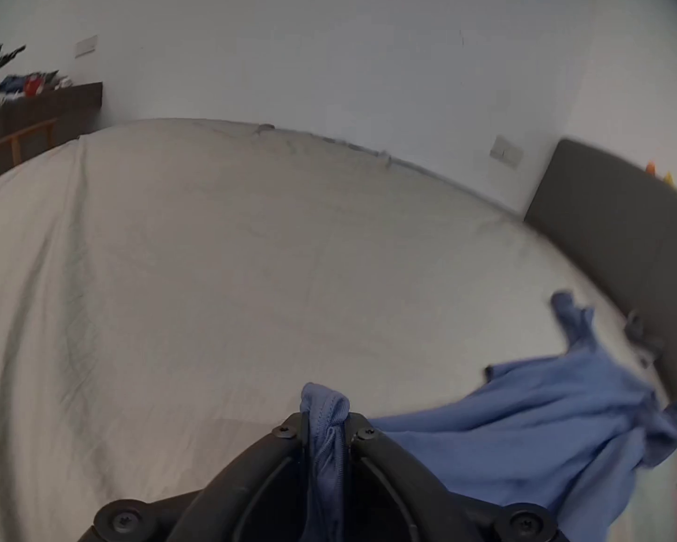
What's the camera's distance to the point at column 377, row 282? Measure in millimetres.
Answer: Maybe 255 millimetres.
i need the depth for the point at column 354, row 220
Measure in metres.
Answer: I'd estimate 0.35 metres.
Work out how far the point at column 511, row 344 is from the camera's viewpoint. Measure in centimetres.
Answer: Roughly 25 centimetres from the viewpoint.
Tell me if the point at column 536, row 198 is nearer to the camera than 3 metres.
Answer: Yes.
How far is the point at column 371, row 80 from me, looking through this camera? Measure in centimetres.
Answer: 90 centimetres.
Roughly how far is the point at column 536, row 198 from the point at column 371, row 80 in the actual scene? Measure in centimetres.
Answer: Roughly 96 centimetres in a straight line.
